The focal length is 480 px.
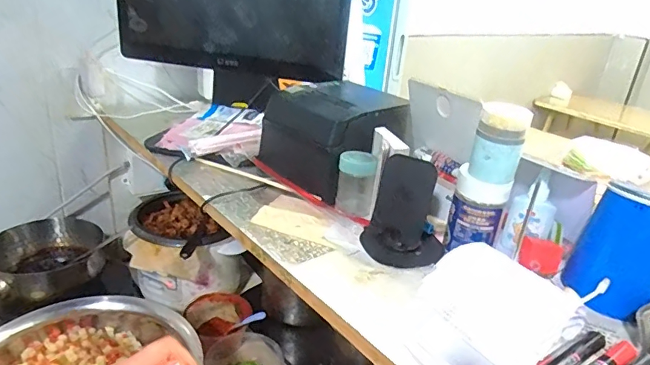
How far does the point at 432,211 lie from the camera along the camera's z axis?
0.596 m

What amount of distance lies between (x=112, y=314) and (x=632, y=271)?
663 mm

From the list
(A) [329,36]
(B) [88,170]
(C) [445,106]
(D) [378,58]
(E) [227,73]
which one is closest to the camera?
(C) [445,106]

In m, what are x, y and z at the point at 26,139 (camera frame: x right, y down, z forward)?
(-0.540, -0.078, 0.861)

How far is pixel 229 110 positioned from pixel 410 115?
1.277 ft

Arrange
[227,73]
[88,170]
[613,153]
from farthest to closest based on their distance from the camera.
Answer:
[613,153]
[88,170]
[227,73]

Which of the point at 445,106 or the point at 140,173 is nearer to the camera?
the point at 445,106

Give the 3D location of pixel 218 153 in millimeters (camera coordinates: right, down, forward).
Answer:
(-156, -42, 696)

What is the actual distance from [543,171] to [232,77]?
531mm

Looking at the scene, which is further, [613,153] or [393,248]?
[613,153]

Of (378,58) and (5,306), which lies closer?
(5,306)

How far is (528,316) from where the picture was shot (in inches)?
14.74

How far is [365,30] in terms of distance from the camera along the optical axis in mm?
1316

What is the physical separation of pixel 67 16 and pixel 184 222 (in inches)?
19.53

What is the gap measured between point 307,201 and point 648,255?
1.213ft

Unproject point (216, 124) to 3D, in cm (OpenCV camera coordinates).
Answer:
(-19.1, -10.3, 83.9)

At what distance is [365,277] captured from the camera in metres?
0.473

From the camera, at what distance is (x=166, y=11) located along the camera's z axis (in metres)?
0.758

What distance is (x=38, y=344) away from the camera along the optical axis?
2.147ft

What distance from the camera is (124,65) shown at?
87.5 centimetres

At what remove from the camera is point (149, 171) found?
3.149ft

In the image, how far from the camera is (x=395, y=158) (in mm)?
520

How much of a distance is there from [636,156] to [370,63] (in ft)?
5.329
